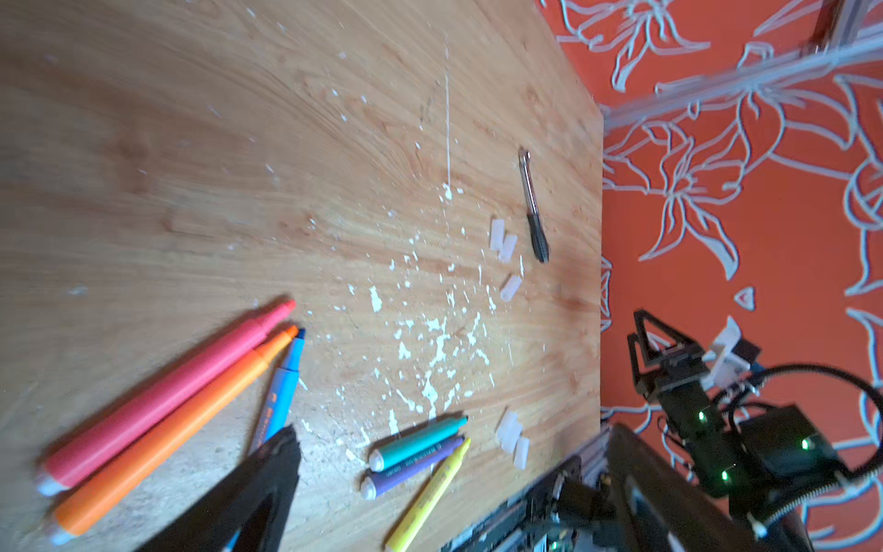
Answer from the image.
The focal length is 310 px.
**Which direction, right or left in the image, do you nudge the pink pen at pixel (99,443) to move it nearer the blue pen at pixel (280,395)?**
right

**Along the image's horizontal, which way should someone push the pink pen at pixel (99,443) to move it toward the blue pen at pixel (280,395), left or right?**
right

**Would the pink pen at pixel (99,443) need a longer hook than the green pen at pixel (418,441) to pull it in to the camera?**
no

